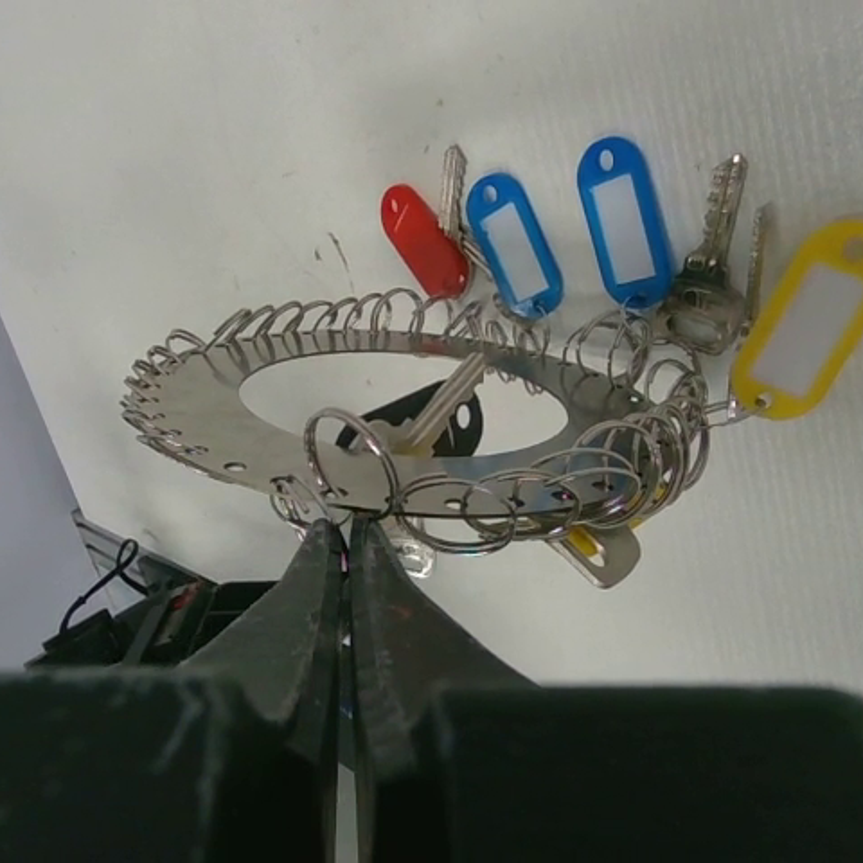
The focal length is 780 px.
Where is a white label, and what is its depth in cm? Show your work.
Location: (833, 292)
Opposite edges: (776, 387), (842, 273)
Size in pixels = √((842 − 776)² + (387 − 273)²) = 132 px
Real size ≈ 3.2 cm
Depth = focal length × real size ÷ size in pixels = 780 × 3.2 ÷ 132 = 18.9 cm
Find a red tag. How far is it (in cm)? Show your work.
Location: (430, 252)
Opposite edges: (388, 191), (458, 296)
Size in pixels = √((458 − 388)² + (296 − 191)²) = 126 px
Real size ≈ 4.8 cm
Depth = focal length × real size ÷ size in pixels = 780 × 4.8 ÷ 126 = 29.7 cm
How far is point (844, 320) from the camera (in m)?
0.185
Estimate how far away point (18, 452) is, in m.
0.895
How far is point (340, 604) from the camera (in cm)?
10.3
